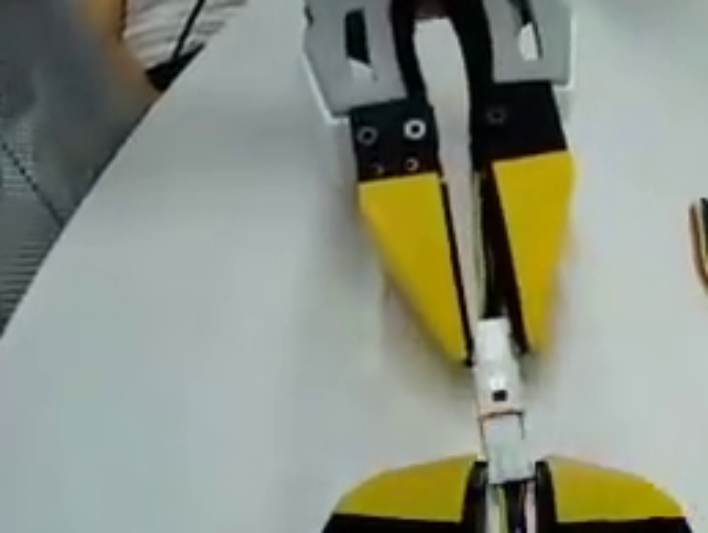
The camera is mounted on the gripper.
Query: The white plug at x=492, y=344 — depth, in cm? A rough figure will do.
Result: Approximately 14 centimetres.
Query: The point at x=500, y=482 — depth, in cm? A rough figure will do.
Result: Approximately 12 centimetres.
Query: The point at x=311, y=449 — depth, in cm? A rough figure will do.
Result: Approximately 15 centimetres.
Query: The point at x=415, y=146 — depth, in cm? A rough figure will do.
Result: Approximately 14 centimetres.
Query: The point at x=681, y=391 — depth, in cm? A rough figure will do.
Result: Approximately 13 centimetres.
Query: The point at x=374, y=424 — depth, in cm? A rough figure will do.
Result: Approximately 15 centimetres.
